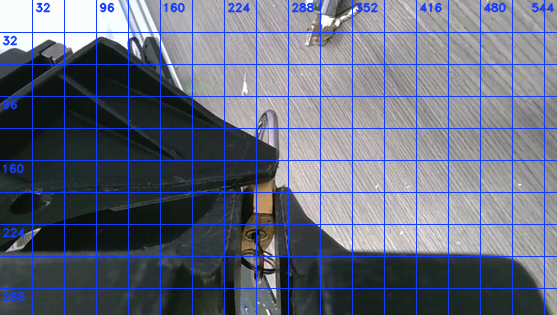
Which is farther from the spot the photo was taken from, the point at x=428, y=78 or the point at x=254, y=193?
point at x=428, y=78

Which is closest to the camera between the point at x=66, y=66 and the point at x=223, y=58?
point at x=66, y=66

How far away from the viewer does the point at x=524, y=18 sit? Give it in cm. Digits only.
17.2

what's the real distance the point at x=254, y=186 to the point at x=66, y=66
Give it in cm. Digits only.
7.7

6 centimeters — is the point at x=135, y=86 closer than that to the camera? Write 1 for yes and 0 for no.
0

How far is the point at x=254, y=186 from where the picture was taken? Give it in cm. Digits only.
13.3

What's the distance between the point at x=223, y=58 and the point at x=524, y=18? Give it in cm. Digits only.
26.7

